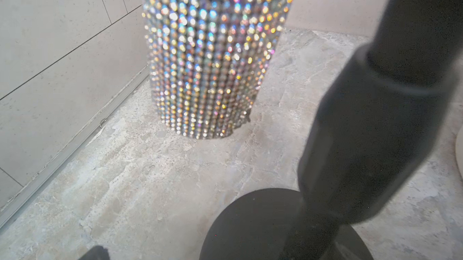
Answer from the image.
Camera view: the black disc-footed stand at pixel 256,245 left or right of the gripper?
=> right
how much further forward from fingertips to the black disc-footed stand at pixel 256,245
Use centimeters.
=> roughly 3.7 cm
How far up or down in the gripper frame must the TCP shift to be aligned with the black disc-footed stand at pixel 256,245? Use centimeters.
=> 4.7 cm down
